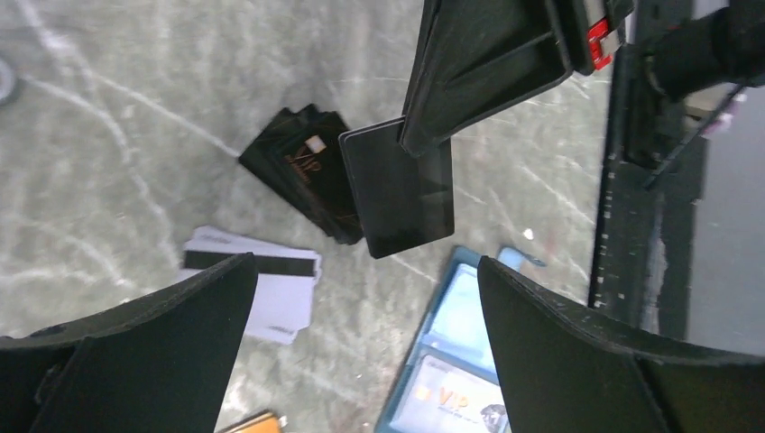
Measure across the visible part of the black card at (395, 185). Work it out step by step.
Physical span ≈ 5.6 cm
Opposite edges: (354, 197), (451, 170)
Span in pixels = √((451 − 354)² + (197 − 170)²) = 101 px
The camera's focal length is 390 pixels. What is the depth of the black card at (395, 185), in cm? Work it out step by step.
Depth = focal length × physical span ÷ span in pixels = 390 × 5.6 ÷ 101 = 21.6 cm
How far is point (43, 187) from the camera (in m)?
0.23
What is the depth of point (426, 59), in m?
0.17
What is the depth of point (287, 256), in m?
0.27
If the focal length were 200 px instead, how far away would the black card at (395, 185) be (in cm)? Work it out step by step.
Depth = focal length × physical span ÷ span in pixels = 200 × 5.6 ÷ 101 = 11.1 cm
